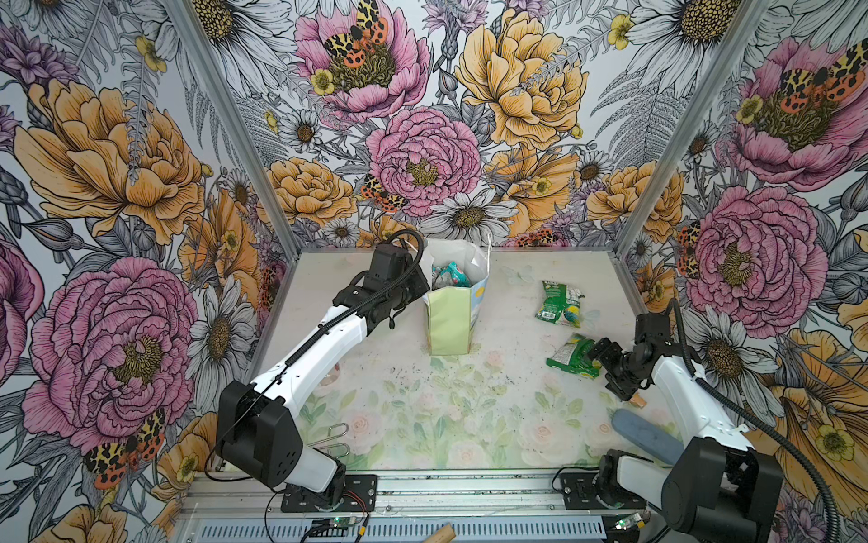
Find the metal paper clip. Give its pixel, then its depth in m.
(320, 443), 0.828 m
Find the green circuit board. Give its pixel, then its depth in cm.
(336, 522), 72.0 cm
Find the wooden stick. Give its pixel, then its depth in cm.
(446, 534), 69.2 cm
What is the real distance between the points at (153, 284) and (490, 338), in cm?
79.6
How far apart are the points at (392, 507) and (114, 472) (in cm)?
50.7
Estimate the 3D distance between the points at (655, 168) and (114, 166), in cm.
128.5
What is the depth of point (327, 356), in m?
0.503
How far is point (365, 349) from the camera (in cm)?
98.5
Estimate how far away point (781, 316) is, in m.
0.690
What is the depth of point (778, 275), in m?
0.694
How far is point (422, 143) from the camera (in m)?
0.971
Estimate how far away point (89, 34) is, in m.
0.549
